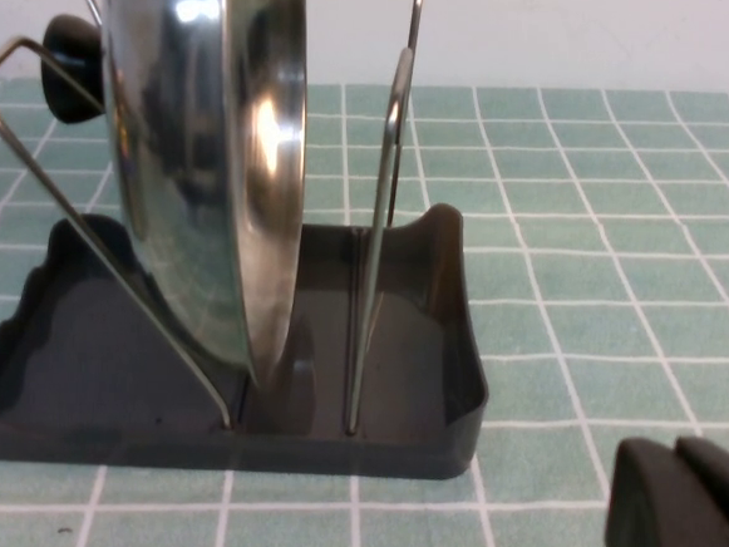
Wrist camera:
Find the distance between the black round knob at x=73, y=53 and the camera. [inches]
9.9in
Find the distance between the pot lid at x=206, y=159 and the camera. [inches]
7.8in
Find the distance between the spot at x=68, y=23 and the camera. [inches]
10.0in
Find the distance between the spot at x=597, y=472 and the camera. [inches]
12.6in
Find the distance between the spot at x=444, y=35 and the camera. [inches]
22.4in
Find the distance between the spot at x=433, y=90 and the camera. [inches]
23.0in
